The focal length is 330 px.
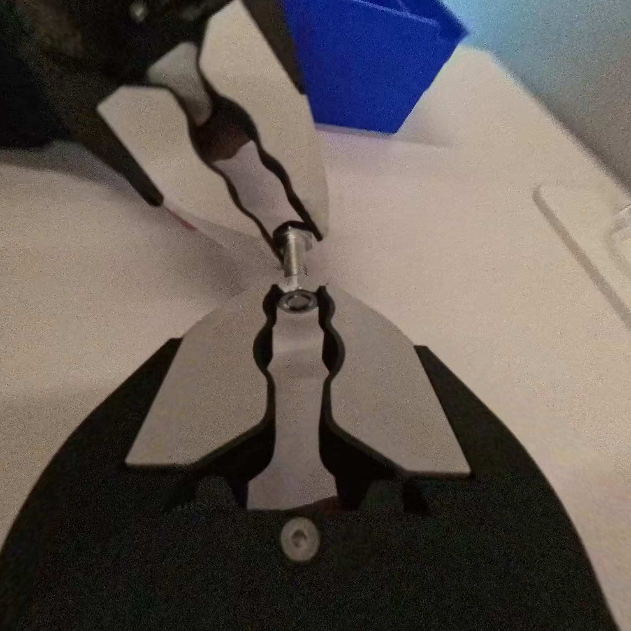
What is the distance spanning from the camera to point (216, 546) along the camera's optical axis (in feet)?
0.156

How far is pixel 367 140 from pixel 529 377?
26.3 cm

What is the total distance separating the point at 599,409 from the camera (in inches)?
9.74

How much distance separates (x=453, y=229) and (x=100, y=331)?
0.289m

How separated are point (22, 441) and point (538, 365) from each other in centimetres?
31.2

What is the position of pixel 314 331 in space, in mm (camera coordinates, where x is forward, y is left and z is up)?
(211, 2, -10)

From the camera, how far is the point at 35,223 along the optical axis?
18.9cm

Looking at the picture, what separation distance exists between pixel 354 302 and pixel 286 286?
0.030 metres

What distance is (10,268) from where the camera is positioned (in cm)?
17.3

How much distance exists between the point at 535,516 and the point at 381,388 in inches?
1.34

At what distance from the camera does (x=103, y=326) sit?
0.173 meters

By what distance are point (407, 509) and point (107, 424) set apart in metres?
0.062

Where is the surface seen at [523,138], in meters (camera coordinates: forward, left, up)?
(0.455, -0.275, 0.238)

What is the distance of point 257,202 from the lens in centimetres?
25.2

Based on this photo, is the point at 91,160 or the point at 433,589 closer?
the point at 433,589

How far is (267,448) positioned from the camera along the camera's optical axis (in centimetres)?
7.6

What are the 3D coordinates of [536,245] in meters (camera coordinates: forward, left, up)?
(0.332, -0.211, 0.069)

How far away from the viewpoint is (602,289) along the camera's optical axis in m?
0.325

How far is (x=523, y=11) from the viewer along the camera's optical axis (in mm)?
574

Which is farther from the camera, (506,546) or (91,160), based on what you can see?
(91,160)
